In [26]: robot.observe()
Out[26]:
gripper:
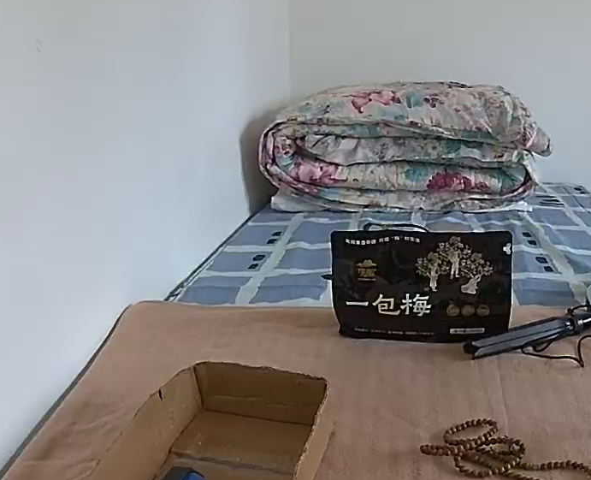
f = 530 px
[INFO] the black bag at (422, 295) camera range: 66.6 centimetres
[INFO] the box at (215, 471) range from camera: 47.4 centimetres
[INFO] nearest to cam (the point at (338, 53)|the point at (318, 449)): the point at (318, 449)
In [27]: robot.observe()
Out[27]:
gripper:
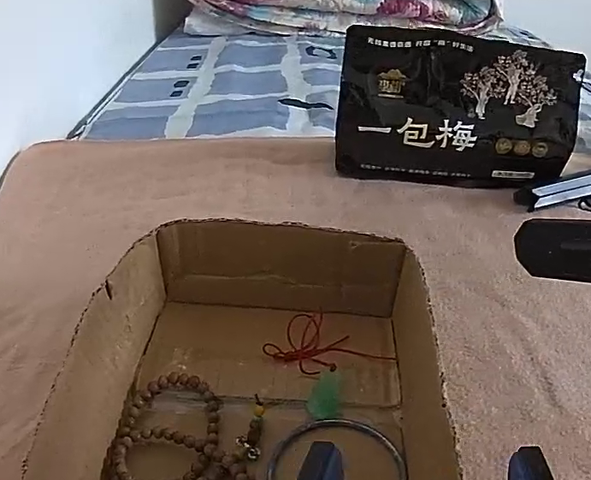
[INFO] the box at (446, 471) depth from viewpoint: 19.3 centimetres
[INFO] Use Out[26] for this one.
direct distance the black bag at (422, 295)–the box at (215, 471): 34.7 centimetres
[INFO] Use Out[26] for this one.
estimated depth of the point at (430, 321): 66.9 centimetres
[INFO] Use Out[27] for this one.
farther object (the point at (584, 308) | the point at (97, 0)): the point at (97, 0)
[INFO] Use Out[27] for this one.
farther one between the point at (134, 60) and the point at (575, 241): the point at (134, 60)
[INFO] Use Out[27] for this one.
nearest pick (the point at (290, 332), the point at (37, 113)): the point at (290, 332)
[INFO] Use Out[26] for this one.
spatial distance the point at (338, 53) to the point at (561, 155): 84.9 centimetres
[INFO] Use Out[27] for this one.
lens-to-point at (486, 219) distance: 45.8 centimetres
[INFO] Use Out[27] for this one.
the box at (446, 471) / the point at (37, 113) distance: 59.0 centimetres
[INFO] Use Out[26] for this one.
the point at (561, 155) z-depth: 166.3 centimetres
